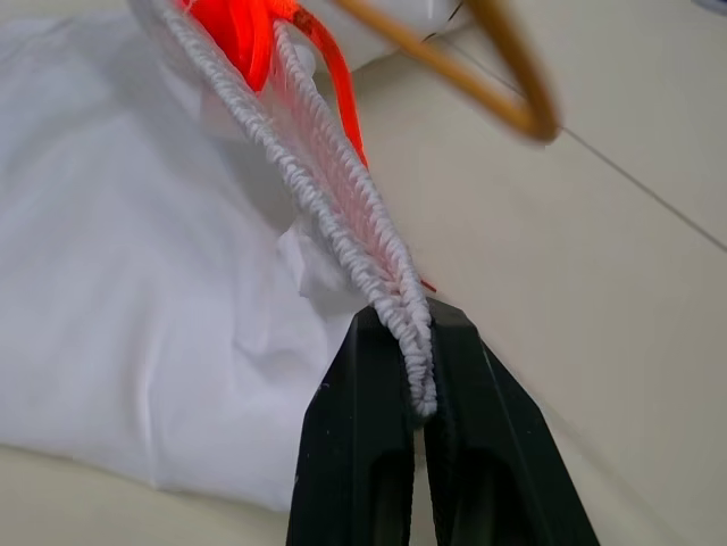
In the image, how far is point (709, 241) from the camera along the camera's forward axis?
0.221 m

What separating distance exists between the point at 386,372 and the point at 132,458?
0.448 feet

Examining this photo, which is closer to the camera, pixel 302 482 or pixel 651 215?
pixel 302 482

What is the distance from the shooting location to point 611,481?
0.157m

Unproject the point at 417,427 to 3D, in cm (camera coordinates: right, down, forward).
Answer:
(0.9, 2.3, 6.8)

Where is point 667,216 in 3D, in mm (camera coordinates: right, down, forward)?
(156, -29, 225)

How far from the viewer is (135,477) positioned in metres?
0.157

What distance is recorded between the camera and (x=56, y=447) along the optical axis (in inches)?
6.27

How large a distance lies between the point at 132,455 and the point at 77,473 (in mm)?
20

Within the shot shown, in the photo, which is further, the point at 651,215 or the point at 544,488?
the point at 651,215

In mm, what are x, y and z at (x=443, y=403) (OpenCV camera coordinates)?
(12, 19, 64)

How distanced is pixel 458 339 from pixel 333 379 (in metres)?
0.020

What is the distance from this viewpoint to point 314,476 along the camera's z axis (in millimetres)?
58

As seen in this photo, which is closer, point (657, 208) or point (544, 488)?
point (544, 488)

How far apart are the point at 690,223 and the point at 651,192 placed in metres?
0.024

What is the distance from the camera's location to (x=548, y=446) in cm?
6.1

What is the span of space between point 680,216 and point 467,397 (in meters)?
0.226

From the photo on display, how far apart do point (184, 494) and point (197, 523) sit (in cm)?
1.1

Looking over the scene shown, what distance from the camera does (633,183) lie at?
23.6 cm

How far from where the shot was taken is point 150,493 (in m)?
0.155

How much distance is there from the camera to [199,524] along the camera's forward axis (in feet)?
0.489
